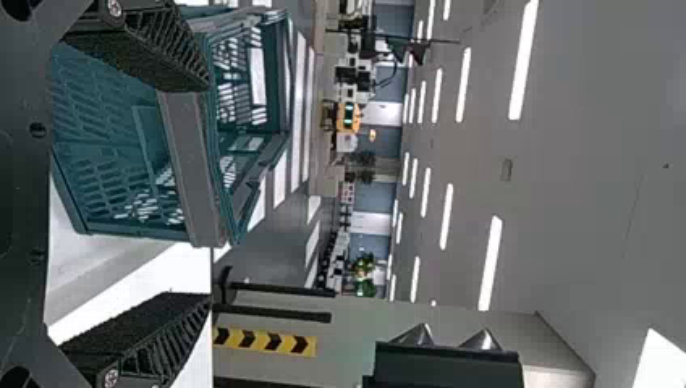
Query: How far off is the crate near 122,152 from whoever took this picture? Roughly is fine.
Result: 0.3 m.
Query: So is pixel 277,139 further from the camera than 1.4 m, would you say?
Result: No.
Query: Seen from the camera, which is farther off, pixel 635,369 or pixel 495,201?
Result: Pixel 495,201.
Query: Let me know the depth of pixel 447,241. Roughly is fine.
Result: 6.4 m.
Query: Which is closer to where the photo was taken from, pixel 384,223 or pixel 447,212?
Result: Pixel 447,212.
